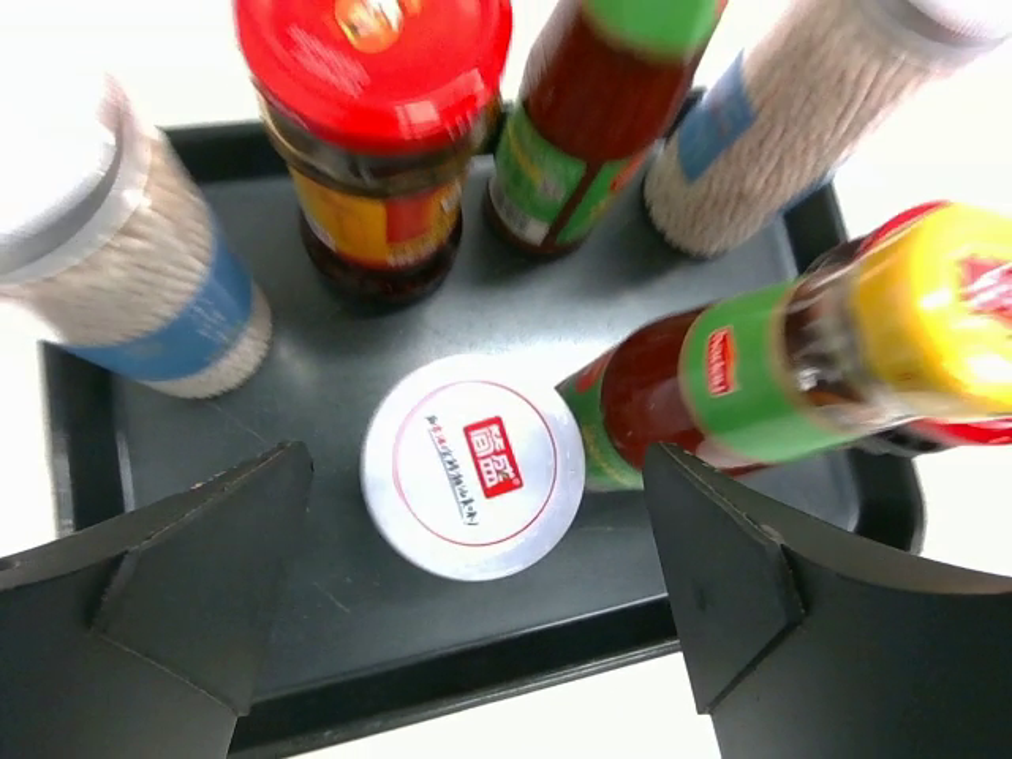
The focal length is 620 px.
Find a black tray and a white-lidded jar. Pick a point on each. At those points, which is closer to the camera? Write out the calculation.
Black tray: at (381, 647), depth ≈ 24.4 cm
White-lidded jar: at (472, 451), depth ≈ 16.7 cm
Compare the depths: 16.7 < 24.4
Closer to the camera: white-lidded jar
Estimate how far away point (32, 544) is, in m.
0.23
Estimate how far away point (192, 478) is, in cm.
24.3
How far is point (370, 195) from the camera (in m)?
0.17
